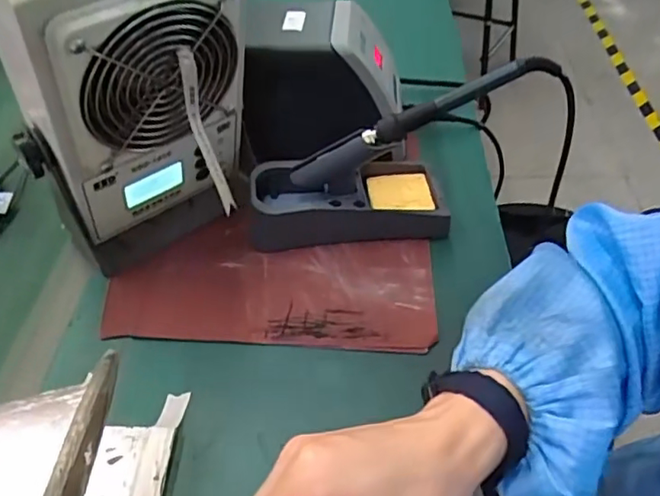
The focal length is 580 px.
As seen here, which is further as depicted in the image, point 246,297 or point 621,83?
point 621,83

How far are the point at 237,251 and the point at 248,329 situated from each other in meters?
0.088

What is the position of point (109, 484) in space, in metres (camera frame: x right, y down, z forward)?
(-0.133, 0.142, 0.353)

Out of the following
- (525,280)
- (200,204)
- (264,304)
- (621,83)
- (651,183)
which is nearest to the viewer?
(525,280)

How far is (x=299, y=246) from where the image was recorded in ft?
1.635

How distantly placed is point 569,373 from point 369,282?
0.188 metres

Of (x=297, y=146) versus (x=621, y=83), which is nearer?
(x=297, y=146)

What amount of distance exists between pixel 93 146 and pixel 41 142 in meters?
0.047

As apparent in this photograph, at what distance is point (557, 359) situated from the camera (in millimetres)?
319

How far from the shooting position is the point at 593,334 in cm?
32.7

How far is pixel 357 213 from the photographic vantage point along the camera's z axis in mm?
481

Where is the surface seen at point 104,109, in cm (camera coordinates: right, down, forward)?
(-14.9, -9.1, 38.5)

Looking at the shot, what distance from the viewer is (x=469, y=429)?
0.981 feet

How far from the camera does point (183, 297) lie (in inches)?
18.10

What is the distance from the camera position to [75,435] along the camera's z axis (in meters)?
0.187

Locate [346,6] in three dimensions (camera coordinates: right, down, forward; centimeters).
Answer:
(1.5, -21.4, 52.0)

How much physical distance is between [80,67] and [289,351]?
9.09 inches

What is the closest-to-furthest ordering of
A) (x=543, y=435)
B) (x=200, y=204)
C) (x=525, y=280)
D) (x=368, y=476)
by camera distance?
(x=368, y=476) → (x=543, y=435) → (x=525, y=280) → (x=200, y=204)

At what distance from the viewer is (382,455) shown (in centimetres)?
27.6

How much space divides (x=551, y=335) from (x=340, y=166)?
221mm

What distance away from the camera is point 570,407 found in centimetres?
30.9

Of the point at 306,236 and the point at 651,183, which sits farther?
the point at 651,183

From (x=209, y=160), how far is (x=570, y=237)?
0.267 meters
